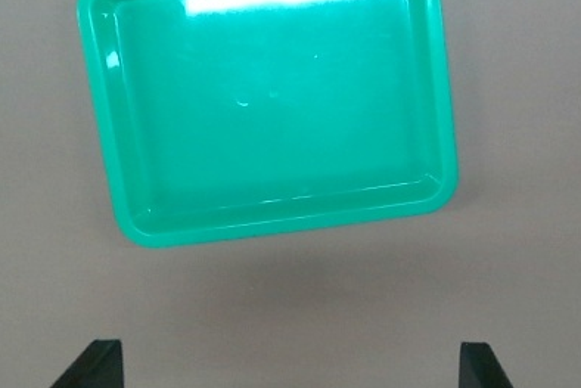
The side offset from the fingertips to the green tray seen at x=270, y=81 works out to 48 millimeters left.
